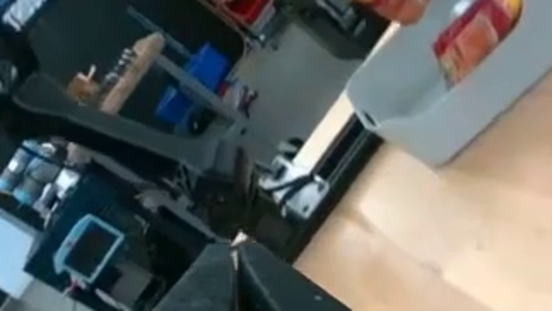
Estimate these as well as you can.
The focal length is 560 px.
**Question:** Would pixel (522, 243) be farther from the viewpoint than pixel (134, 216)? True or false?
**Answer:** false

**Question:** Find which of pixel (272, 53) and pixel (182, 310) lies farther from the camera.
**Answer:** pixel (272, 53)

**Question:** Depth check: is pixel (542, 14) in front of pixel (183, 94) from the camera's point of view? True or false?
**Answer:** true

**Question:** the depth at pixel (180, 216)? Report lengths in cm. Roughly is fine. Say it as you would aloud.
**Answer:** two hundred ninety-three centimetres

